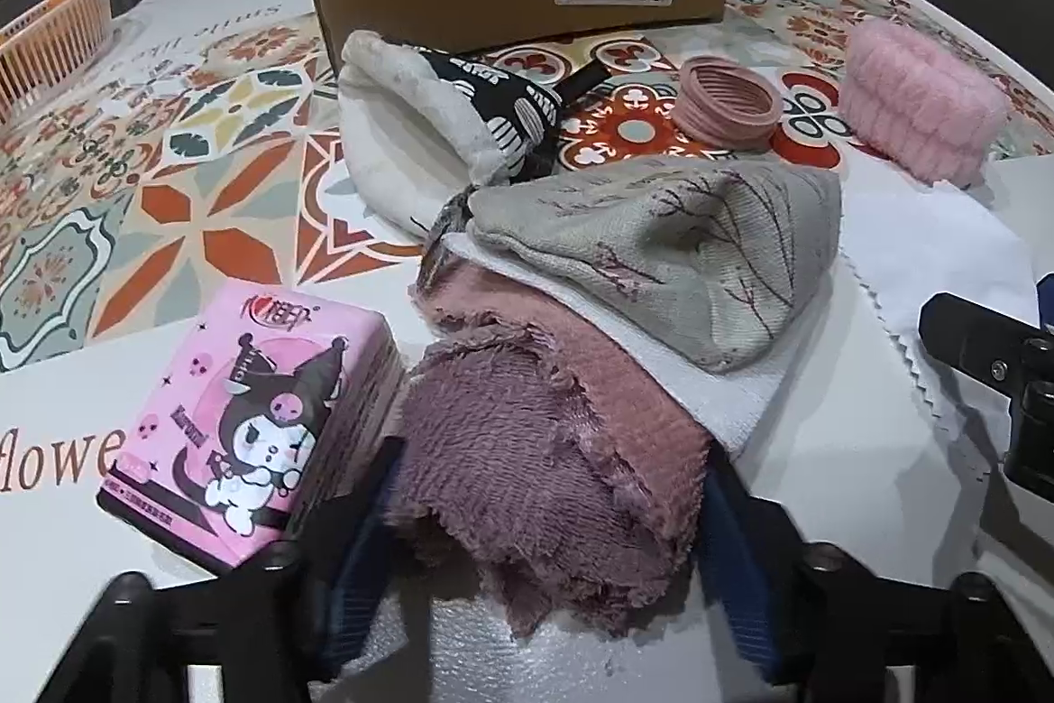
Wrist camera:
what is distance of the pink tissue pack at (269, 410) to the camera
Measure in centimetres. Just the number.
10.5
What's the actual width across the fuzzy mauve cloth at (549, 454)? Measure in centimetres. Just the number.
4.7
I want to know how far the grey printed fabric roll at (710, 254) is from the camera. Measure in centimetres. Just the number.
11.1
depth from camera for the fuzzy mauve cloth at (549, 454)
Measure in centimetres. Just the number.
9.5
